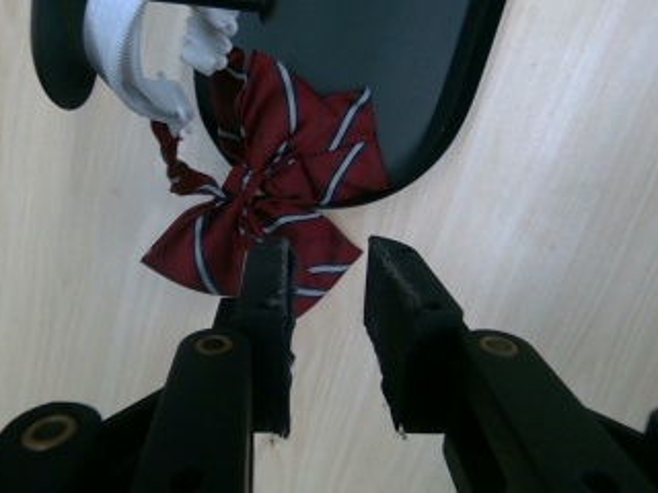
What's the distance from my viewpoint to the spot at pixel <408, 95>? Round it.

The distance between the lens and the spot at pixel <408, 95> is 10 in.

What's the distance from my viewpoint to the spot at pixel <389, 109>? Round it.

The distance between the lens and the spot at pixel <389, 109> is 11 in.

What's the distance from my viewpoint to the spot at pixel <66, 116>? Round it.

The distance between the lens and the spot at pixel <66, 116> is 11 in.

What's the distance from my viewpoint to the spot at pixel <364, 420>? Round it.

The distance between the lens and the spot at pixel <364, 420> is 12 in.

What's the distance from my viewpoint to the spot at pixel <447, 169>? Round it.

The distance between the lens and the spot at pixel <447, 169> is 11 in.

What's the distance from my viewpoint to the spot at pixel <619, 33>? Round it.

The distance between the lens and the spot at pixel <619, 33> is 10 in.

